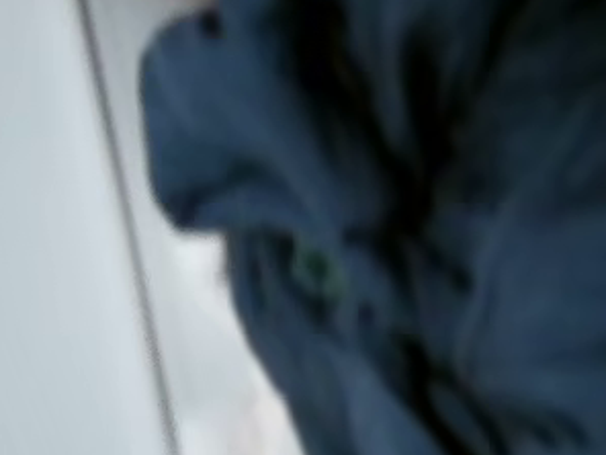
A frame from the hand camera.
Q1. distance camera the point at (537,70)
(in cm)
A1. roughly 42.5 cm

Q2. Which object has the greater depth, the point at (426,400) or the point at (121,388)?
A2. the point at (121,388)

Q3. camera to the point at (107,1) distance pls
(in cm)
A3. roughly 113.0 cm

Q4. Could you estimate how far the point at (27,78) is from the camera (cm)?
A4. roughly 116.5 cm

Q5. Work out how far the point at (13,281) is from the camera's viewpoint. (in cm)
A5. roughly 120.6 cm

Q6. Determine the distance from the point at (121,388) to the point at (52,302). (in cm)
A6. roughly 18.9 cm

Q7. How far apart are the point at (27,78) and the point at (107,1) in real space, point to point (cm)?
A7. roughly 18.1 cm

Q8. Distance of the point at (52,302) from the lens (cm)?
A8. roughly 122.2 cm

